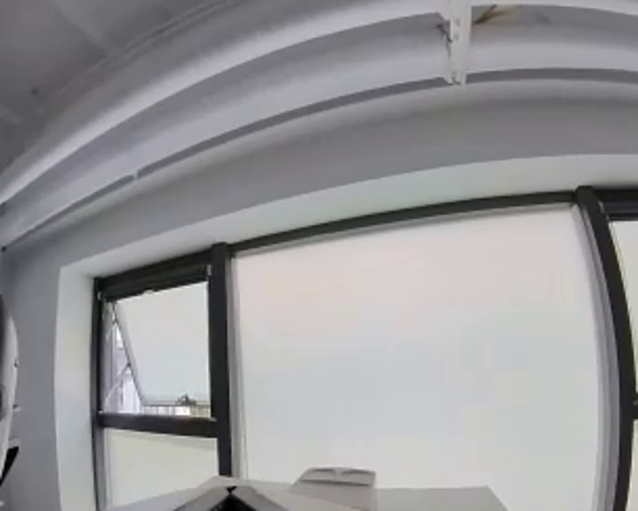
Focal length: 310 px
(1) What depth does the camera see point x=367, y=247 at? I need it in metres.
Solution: About 1.438 m.
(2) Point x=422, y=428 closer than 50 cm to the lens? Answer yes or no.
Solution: No.
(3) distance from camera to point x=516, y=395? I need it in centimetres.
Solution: About 111.1 cm.
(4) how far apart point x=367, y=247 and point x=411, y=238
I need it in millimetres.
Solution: About 189 mm.
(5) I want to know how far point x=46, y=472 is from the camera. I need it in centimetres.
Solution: About 98.6 cm.
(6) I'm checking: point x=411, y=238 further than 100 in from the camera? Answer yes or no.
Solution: No.
